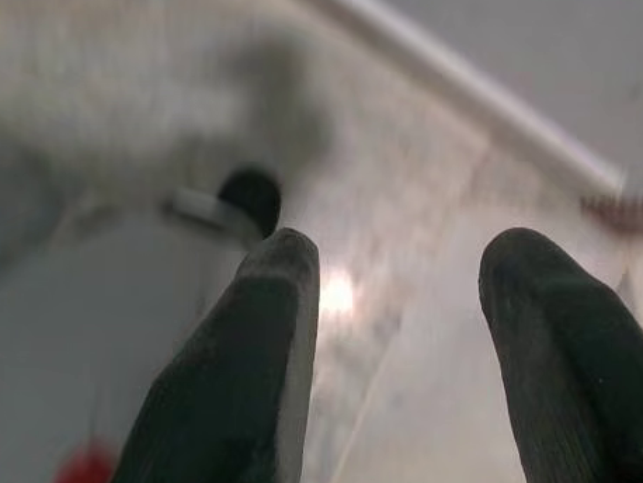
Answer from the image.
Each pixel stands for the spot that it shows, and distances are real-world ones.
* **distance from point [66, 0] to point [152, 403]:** 63.1 centimeters
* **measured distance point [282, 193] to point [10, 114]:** 28.9 centimeters
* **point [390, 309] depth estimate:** 63.9 centimeters
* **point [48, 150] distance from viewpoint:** 60.1 centimeters
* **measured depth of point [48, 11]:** 58.5 centimeters
